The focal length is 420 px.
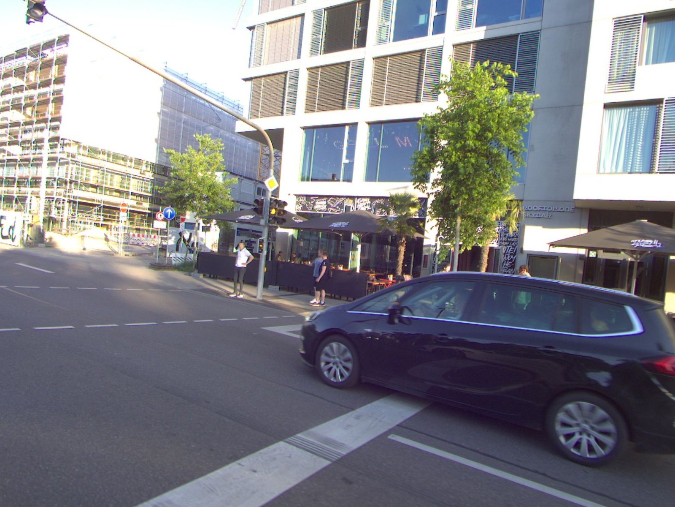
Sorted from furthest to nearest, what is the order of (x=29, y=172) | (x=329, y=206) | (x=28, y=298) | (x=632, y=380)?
(x=29, y=172)
(x=329, y=206)
(x=28, y=298)
(x=632, y=380)

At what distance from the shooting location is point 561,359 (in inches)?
151

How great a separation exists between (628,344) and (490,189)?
6.66m

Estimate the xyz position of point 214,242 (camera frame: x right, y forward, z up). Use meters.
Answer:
(-9.57, 32.81, 0.83)

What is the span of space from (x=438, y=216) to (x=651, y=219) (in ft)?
33.1

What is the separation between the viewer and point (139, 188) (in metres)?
62.6

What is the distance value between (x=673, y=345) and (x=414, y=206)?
10767mm

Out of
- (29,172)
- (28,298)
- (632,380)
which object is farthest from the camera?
(29,172)

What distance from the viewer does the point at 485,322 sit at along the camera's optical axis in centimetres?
464

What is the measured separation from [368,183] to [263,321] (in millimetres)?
12981

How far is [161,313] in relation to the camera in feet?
31.1

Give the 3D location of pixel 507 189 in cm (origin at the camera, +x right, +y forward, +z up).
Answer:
(401, 967, 146)

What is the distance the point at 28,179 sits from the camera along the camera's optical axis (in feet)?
156

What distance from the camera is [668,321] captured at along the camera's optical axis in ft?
11.6

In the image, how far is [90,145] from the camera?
46413mm

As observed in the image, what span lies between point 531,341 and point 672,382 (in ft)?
3.70

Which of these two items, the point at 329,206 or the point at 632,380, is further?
the point at 329,206

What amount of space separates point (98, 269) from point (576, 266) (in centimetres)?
2045

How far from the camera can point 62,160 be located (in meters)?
45.0

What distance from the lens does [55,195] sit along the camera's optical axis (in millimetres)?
46293

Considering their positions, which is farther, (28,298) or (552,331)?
(28,298)

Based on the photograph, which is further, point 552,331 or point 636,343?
point 552,331

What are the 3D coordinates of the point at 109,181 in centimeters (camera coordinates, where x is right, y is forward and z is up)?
(-3137, 5890, 949)
